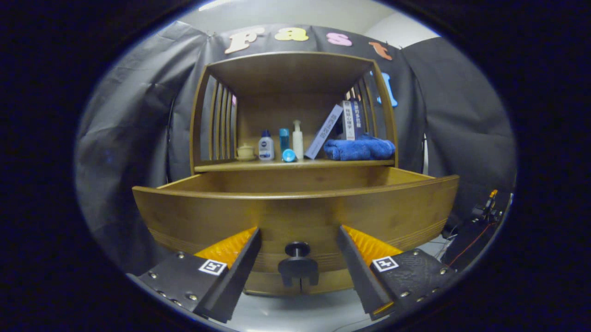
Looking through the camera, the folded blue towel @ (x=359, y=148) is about 34.1 cm away.
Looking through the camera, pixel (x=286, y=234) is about 14.7 cm away.
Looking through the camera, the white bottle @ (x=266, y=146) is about 59.1 cm away.
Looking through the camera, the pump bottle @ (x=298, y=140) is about 62.6 cm away.
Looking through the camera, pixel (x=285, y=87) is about 57.4 cm away.
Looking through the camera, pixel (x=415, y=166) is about 81.1 cm away.
